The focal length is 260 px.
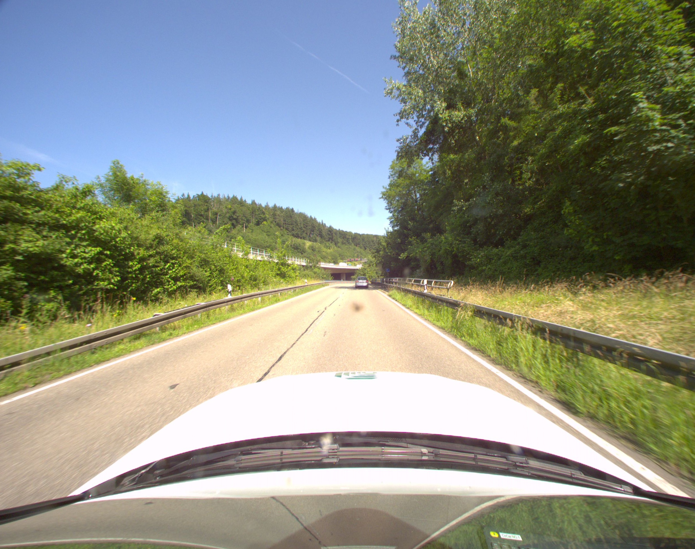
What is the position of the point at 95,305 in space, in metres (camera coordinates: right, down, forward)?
(-7.21, 0.91, 7.29)

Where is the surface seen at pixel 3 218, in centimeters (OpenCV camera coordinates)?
(-734, -113, 547)

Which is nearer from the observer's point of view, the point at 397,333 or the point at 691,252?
the point at 397,333

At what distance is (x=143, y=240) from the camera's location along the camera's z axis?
9.74 metres

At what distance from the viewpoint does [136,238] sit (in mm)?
9519

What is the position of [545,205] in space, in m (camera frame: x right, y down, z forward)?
(10.52, -3.61, 14.16)

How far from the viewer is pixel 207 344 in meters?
6.10

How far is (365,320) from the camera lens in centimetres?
898

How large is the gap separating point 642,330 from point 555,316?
58.1 inches

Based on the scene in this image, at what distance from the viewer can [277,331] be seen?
737cm

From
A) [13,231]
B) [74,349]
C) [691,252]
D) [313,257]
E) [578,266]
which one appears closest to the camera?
[74,349]

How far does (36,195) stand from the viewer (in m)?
6.25

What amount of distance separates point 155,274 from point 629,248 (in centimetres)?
1674

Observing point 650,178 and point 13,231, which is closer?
point 13,231

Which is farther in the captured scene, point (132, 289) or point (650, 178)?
point (132, 289)

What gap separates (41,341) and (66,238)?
3.32m

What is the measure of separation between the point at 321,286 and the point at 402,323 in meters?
30.2

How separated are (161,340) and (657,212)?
13.6m

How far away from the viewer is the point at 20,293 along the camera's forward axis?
5578mm

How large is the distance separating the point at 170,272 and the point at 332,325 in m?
7.71

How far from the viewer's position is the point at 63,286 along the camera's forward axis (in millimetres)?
6402

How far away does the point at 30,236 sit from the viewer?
18.0 ft

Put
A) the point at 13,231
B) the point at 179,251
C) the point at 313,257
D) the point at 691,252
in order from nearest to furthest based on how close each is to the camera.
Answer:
the point at 13,231 → the point at 691,252 → the point at 179,251 → the point at 313,257
